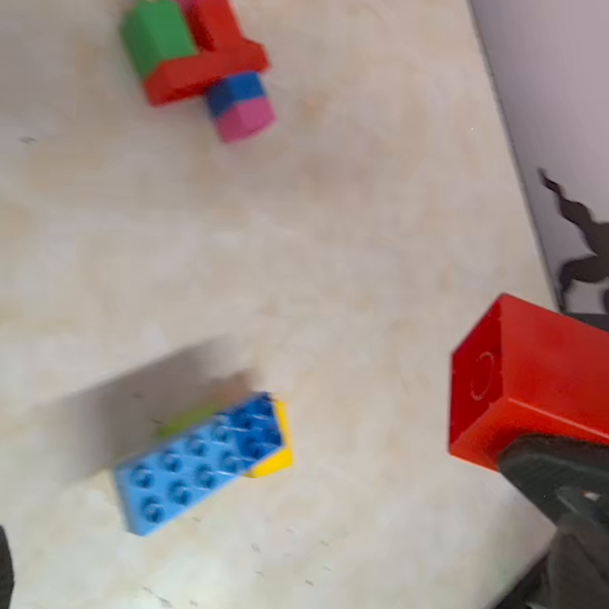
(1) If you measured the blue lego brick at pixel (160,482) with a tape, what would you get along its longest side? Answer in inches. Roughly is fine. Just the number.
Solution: 4
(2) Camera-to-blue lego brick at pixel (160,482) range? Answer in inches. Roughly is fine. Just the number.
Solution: 11
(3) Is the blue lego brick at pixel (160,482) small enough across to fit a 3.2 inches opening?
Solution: yes
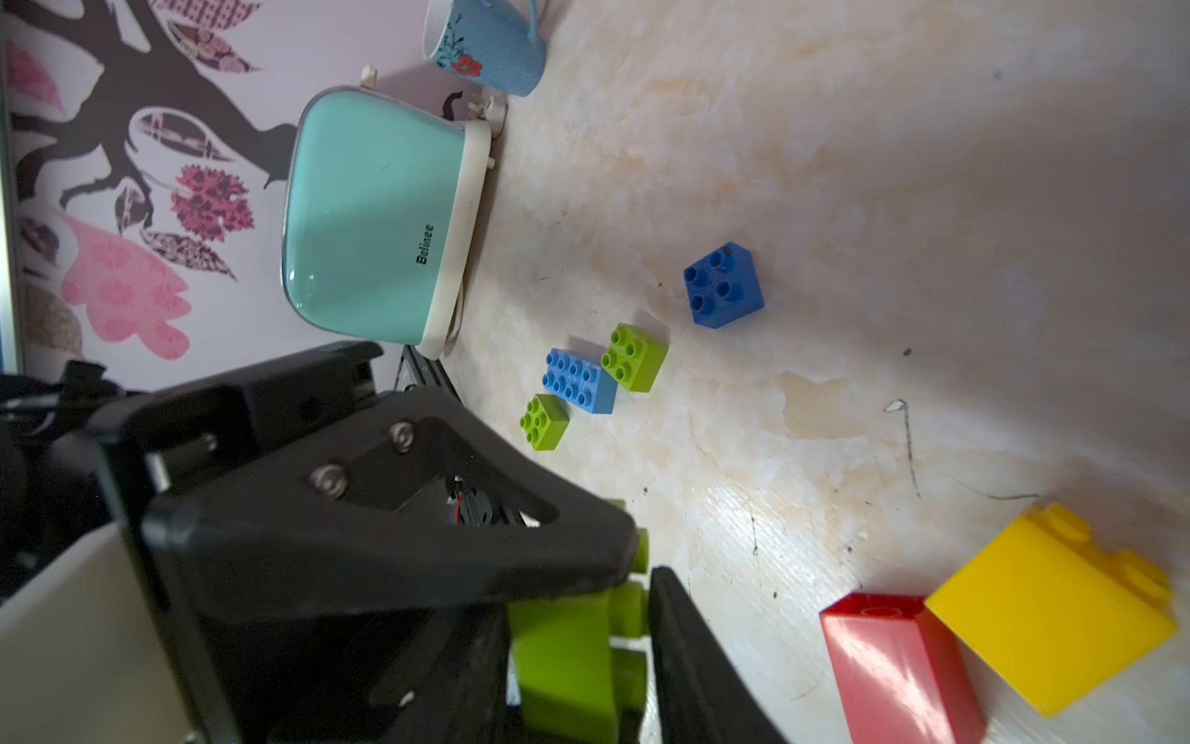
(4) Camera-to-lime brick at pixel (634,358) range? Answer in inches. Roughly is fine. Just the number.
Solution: 10
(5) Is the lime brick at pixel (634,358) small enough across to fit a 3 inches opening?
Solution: yes
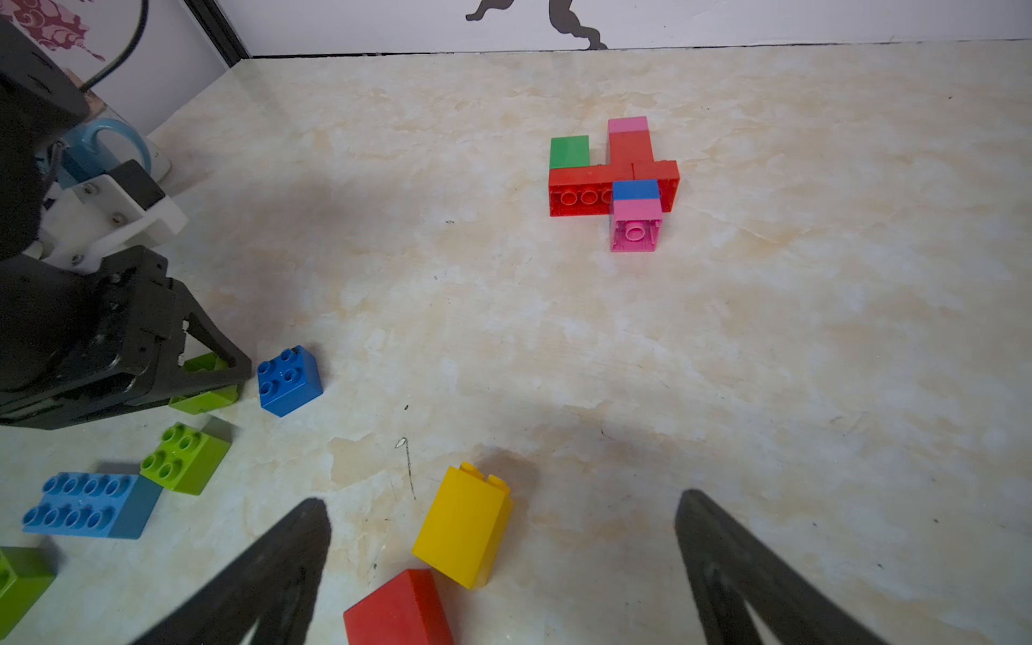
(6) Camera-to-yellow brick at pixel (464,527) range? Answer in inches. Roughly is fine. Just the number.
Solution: 7
